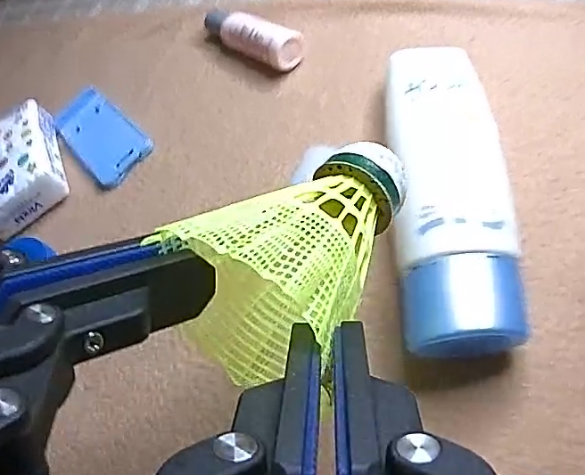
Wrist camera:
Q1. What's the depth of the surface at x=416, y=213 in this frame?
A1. Its depth is about 7.7 in.

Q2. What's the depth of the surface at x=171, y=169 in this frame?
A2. Its depth is about 11.0 in.

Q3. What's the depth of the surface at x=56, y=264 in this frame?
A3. Its depth is about 4.7 in.

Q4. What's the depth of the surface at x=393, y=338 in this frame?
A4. Its depth is about 8.1 in.

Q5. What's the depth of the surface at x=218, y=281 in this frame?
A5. Its depth is about 5.2 in.

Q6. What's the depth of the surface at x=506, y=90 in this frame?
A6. Its depth is about 9.4 in.

